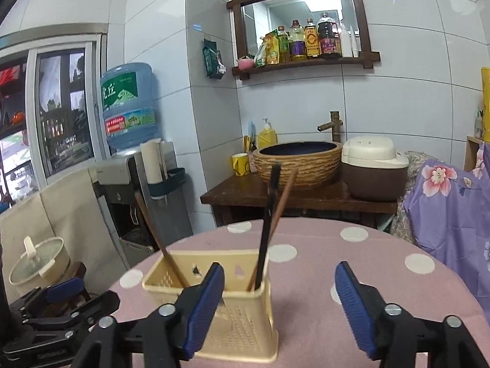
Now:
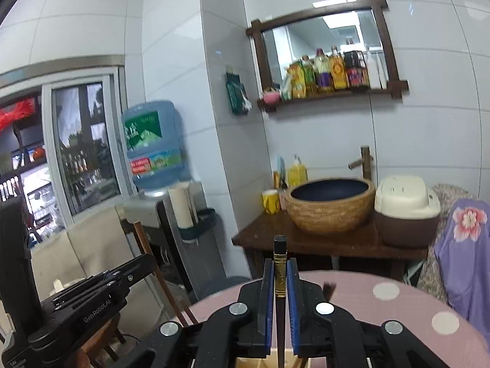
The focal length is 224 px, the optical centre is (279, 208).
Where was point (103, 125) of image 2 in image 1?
[82, 91]
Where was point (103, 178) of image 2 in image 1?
[78, 142]
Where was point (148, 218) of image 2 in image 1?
[119, 176]
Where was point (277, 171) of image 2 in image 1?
[247, 135]
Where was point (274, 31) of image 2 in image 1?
[254, 4]
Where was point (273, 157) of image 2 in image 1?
[244, 122]
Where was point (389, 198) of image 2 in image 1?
[356, 149]
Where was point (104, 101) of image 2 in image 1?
[85, 67]
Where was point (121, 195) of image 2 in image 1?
[95, 158]
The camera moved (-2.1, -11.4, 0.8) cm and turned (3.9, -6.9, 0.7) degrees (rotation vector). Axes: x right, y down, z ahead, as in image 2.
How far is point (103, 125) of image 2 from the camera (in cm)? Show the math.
In image 1: (82, 91)
Lens distortion: too large to triangulate
Depth by eye ≈ 82.7 cm
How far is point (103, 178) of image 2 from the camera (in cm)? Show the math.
In image 1: (78, 142)
Lens distortion: too large to triangulate
Depth by eye ≈ 87.6 cm
